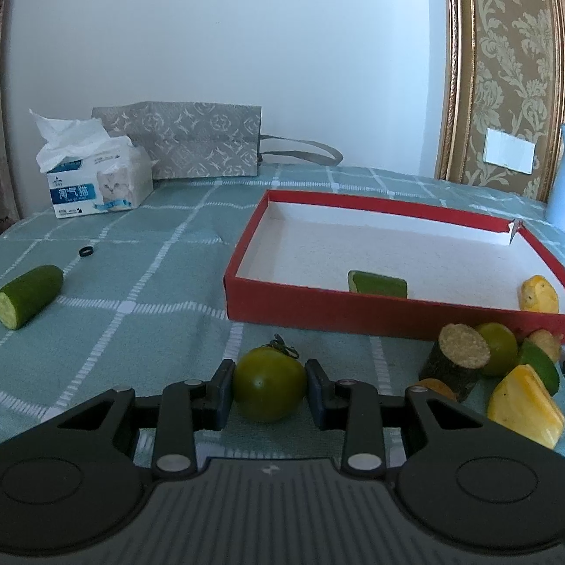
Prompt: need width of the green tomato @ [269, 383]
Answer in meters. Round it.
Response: Approx. 0.03 m.

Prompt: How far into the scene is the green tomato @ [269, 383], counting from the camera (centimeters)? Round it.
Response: Approx. 13 cm.

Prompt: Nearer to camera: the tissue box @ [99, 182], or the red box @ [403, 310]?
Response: The red box.

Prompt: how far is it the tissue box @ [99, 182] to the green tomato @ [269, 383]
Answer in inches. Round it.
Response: Approx. 15 in.

